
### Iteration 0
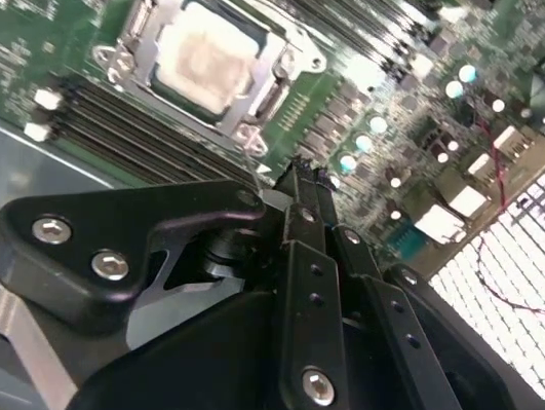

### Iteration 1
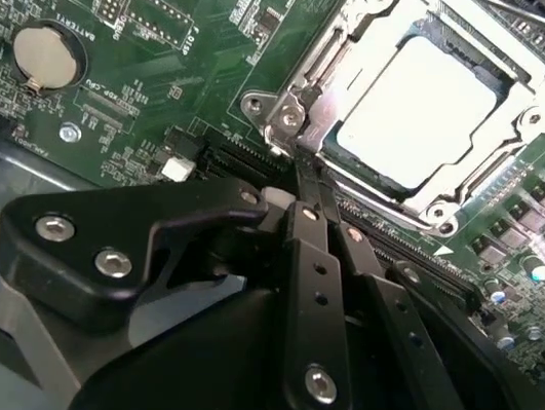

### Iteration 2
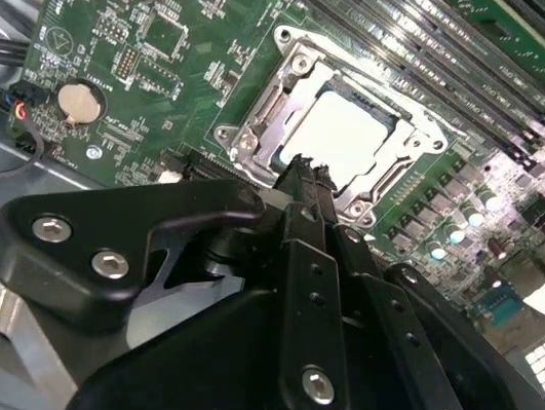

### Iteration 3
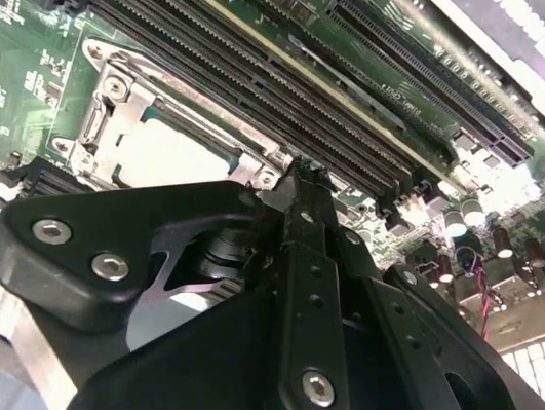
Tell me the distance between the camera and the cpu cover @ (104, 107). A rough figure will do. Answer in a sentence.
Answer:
Measured from the camera, the cpu cover @ (104, 107) is 0.16 meters away.
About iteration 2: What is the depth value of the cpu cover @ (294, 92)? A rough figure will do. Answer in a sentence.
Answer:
The cpu cover @ (294, 92) appears at a camera distance of 0.19 meters.
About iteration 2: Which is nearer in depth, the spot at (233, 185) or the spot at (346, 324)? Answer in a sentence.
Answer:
Of the spot at (233, 185) and the spot at (346, 324), nearest the camera position is the spot at (346, 324).
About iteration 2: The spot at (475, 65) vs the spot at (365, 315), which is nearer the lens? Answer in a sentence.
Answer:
Between the spot at (475, 65) and the spot at (365, 315), the lens is nearest to the spot at (365, 315).
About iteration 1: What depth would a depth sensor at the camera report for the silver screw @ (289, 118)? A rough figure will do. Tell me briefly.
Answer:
The depth of the silver screw @ (289, 118) is 0.14 meters.
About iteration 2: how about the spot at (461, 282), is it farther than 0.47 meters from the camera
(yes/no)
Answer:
no
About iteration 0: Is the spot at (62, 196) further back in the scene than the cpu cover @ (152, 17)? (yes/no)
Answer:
no
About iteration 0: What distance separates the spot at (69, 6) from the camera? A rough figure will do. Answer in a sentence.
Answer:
In camera coordinates, the spot at (69, 6) has a depth of 0.20 meters.
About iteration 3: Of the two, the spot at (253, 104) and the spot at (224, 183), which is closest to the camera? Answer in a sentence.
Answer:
Measured from the camera, the closer of the spot at (253, 104) and the spot at (224, 183) is the spot at (224, 183).
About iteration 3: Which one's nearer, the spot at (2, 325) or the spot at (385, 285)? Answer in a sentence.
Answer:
Of the spot at (2, 325) and the spot at (385, 285), the shallower in depth is the spot at (2, 325).
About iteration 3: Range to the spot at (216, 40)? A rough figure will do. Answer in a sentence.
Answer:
Measured from the camera, the spot at (216, 40) is 0.14 meters away.
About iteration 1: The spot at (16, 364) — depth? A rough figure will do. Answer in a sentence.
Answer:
The estimated depth of the spot at (16, 364) from the camera is 0.08 meters.
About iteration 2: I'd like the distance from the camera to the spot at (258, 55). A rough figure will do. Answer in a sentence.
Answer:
The camera is separated from the spot at (258, 55) by 0.19 meters.
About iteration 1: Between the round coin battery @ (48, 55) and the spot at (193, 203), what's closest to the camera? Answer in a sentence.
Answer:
Between the round coin battery @ (48, 55) and the spot at (193, 203), the one more in the foreground is the spot at (193, 203).
